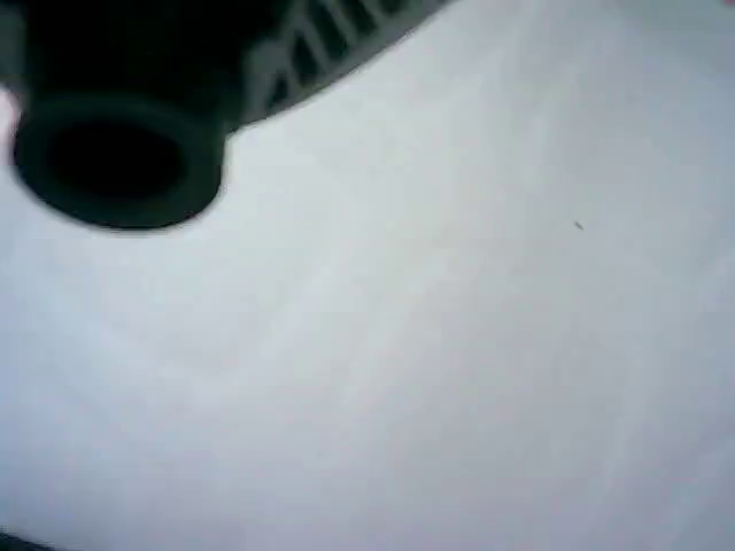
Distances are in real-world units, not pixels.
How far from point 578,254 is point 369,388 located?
119 mm

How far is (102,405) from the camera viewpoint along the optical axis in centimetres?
25.4

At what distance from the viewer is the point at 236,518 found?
0.269 meters

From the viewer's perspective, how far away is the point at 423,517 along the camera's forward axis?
0.273 m

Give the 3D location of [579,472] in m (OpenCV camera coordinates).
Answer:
(0.113, 0.106, 0.271)

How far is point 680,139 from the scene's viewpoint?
238mm

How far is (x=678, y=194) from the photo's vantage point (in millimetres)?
243

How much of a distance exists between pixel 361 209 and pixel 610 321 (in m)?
0.133

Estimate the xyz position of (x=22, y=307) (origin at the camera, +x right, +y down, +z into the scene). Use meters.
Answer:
(-0.157, 0.018, 0.242)

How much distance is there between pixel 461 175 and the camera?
0.781ft

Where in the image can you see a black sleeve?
(116, 161)

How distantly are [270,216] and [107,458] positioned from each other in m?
0.147

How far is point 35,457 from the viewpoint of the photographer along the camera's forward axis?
0.258m

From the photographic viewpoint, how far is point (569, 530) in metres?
0.278

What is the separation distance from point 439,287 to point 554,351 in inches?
2.61
